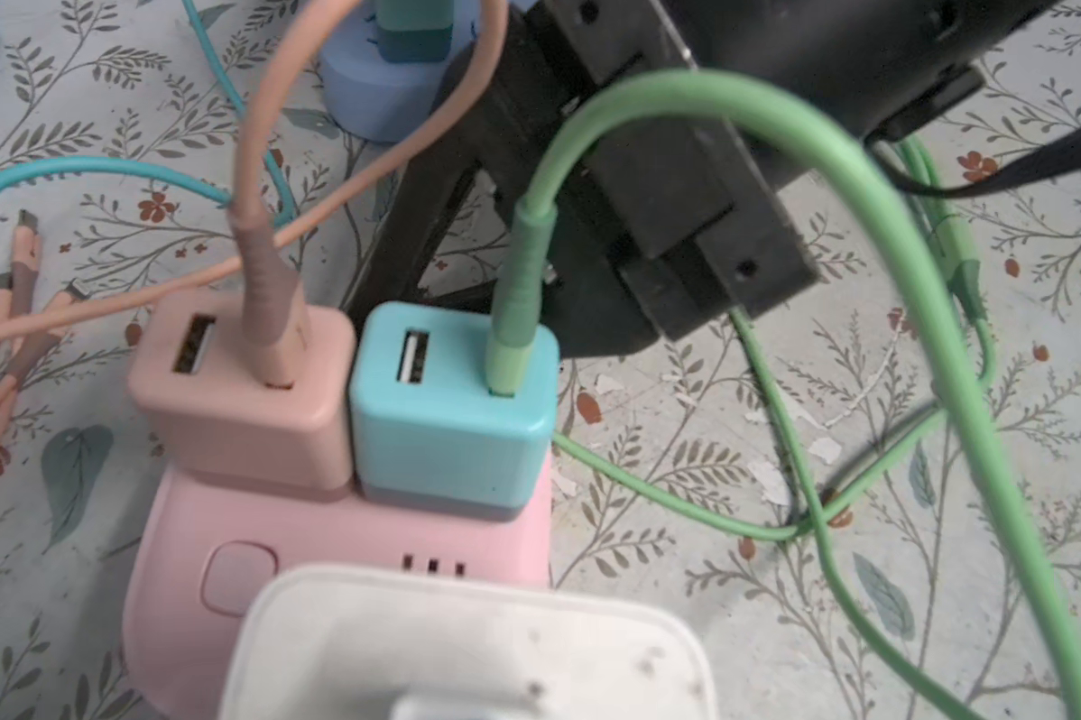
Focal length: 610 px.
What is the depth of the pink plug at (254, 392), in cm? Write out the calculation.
Real size: about 4.0 cm
Edges: (128, 374), (344, 406)
Apparent size = sqrt((344 - 128)^2 + (406 - 374)^2) = 218 px
Depth = focal length * real size / apparent size = 610 * 4.0 / 218 = 11.2 cm
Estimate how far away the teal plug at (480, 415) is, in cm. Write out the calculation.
Real size: about 3.9 cm
Edges: (348, 396), (555, 427)
Apparent size = sqrt((555 - 348)^2 + (427 - 396)^2) = 209 px
Depth = focal length * real size / apparent size = 610 * 3.9 / 209 = 11.4 cm
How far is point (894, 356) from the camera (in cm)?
21.9
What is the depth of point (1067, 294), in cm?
23.7
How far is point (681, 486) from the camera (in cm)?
19.2
